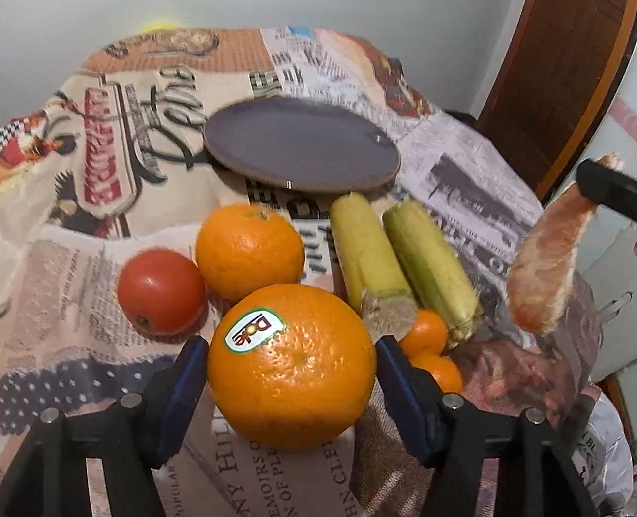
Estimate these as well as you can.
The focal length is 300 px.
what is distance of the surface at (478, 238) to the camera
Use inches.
~10.5 inches.
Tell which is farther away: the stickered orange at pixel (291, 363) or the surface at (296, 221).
The surface at (296, 221).
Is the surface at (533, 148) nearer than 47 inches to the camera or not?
No.
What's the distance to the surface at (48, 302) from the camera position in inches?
~5.0 inches.
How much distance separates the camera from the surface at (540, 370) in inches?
~6.8 inches.
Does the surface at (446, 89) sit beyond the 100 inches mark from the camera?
No.
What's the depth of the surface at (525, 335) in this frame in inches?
~7.9 inches.
